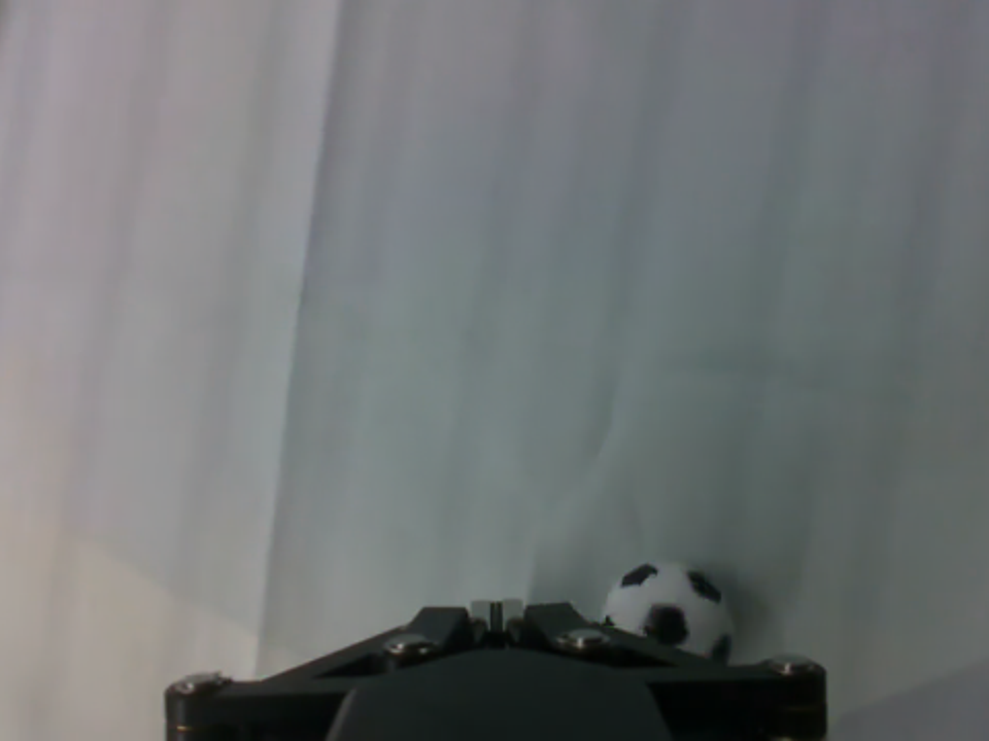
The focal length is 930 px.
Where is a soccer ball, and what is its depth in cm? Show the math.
Position in the image: (664, 606)
Opposite edges: (615, 585), (733, 624)
Apparent size = √((733 − 615)² + (624 − 585)²) = 124 px
Real size ≈ 3.4 cm
Distance = focal length × real size / apparent size = 930 × 3.4 / 124 = 25.5 cm
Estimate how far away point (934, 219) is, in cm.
26.6
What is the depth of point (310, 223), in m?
0.285
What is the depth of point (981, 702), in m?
0.259
